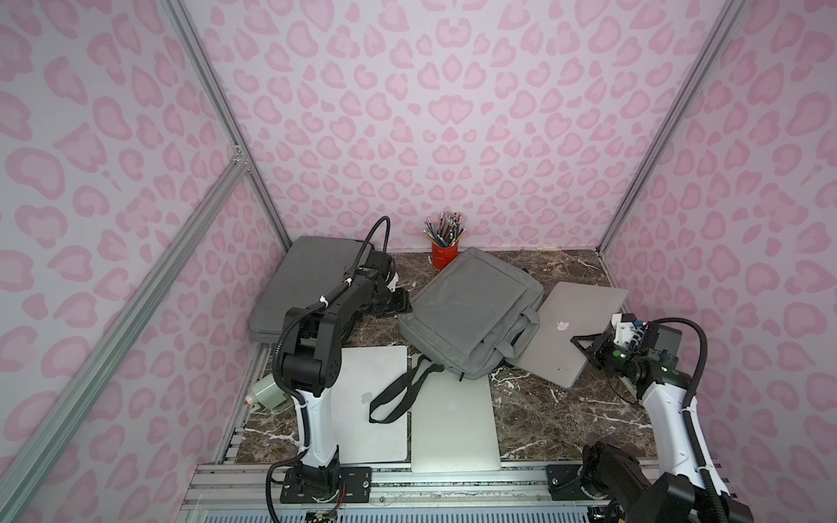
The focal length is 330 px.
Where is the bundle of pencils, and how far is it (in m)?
(445, 233), 1.113 m
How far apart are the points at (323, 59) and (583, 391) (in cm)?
108.9
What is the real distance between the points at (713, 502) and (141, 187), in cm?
104.4
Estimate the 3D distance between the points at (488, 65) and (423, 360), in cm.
79.3
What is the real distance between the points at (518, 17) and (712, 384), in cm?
98.6
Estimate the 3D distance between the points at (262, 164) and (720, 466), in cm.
146.1
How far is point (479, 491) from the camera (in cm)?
74.2
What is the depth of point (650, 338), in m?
0.65
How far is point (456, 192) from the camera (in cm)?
108.6
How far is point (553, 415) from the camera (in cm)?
85.1
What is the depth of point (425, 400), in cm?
87.6
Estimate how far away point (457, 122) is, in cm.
92.0
